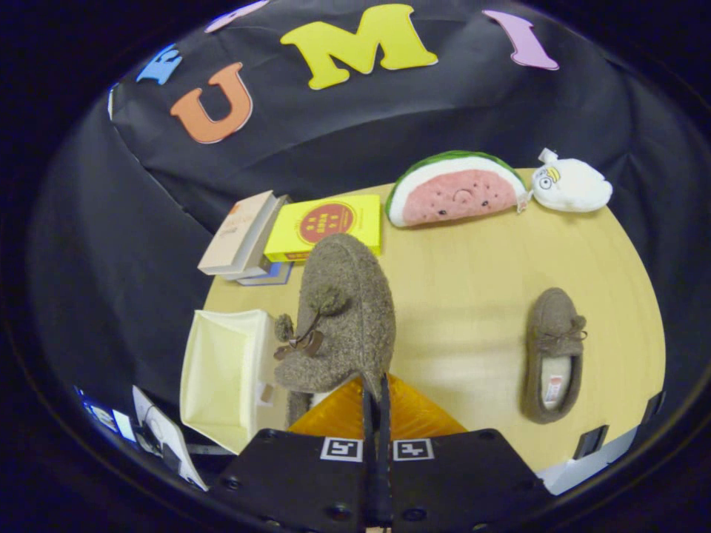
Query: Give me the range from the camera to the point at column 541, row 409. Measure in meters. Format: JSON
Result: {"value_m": 0.165}
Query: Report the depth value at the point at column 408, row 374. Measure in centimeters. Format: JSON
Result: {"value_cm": 32.2}
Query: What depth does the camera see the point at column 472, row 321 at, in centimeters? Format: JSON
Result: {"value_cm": 33.9}
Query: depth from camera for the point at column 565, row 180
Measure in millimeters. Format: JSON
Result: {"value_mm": 308}
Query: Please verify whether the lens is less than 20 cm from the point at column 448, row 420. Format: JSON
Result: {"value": true}
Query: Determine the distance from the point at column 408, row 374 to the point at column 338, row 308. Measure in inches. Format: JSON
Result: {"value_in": 10.1}
